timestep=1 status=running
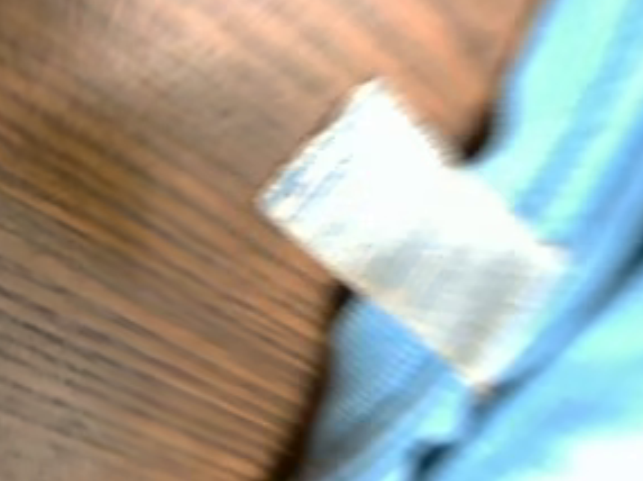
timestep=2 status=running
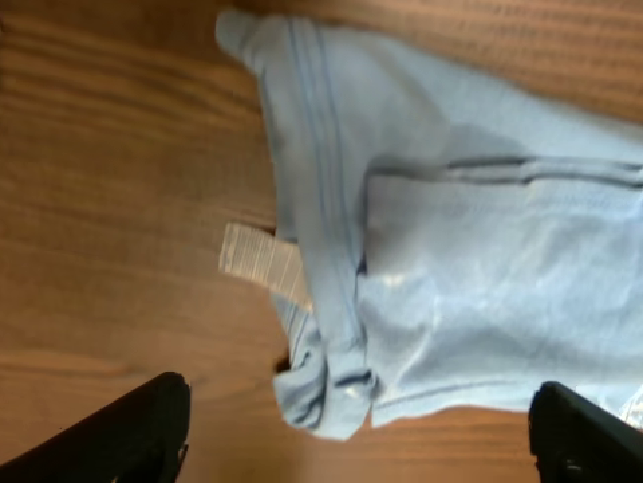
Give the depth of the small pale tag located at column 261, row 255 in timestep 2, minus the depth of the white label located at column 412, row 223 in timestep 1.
0.073 m
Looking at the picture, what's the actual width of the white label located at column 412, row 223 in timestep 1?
0.028 m
